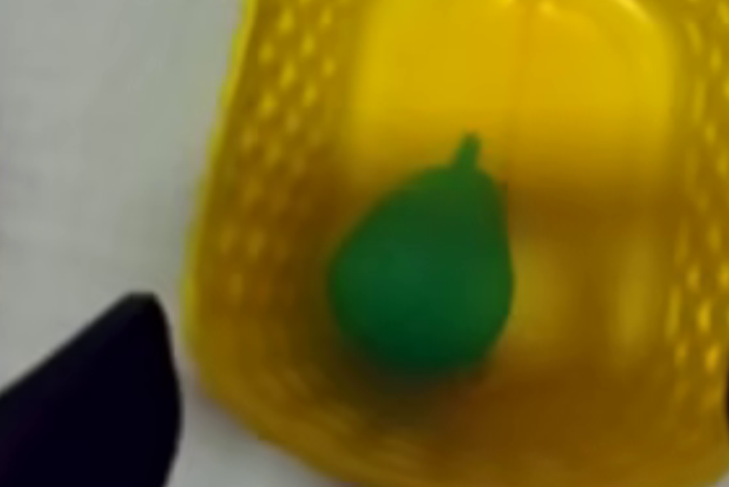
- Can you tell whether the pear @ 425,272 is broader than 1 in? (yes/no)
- yes
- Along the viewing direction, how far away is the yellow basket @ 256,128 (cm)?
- Maybe 30.4 cm.
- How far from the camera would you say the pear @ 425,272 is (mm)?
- Roughly 318 mm from the viewpoint.
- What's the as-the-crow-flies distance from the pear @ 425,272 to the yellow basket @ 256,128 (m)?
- Roughly 0.070 m.
